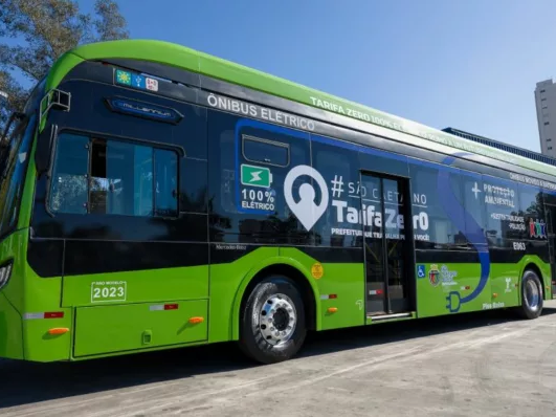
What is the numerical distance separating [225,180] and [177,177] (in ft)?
2.07

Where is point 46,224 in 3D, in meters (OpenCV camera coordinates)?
(-2.14, 0.15, 4.46)

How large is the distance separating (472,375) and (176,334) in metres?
3.44

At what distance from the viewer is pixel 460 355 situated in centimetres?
689

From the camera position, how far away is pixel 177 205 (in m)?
5.33

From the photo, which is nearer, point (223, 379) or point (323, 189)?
point (223, 379)

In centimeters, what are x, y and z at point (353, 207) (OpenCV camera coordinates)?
(113, -1, 726)

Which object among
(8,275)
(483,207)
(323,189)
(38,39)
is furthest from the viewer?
(38,39)

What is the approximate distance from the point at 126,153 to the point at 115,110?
18.0 inches

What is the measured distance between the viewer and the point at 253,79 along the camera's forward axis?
6.46 metres

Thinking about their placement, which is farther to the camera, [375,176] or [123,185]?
[375,176]

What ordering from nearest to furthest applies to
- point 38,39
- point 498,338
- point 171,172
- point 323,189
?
1. point 171,172
2. point 323,189
3. point 498,338
4. point 38,39

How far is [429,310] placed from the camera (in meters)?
8.23

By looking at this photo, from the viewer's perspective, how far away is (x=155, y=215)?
515cm

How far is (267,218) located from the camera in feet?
20.1

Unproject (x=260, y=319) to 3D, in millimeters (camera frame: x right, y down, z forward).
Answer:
(-219, 1355, 5933)

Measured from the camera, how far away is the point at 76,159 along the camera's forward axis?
4.75 meters

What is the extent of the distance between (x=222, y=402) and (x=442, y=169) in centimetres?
638

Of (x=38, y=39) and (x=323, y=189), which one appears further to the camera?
(x=38, y=39)

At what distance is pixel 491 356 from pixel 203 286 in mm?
4256

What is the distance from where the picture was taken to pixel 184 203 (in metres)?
5.38

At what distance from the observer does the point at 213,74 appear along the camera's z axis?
598 cm

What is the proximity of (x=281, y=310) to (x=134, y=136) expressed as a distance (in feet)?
9.12
